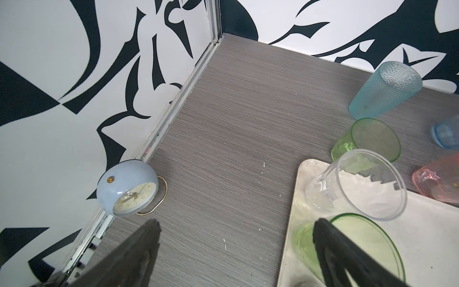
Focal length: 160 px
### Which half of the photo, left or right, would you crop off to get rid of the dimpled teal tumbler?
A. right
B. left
A. right

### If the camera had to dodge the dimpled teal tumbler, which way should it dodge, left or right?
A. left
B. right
A. left

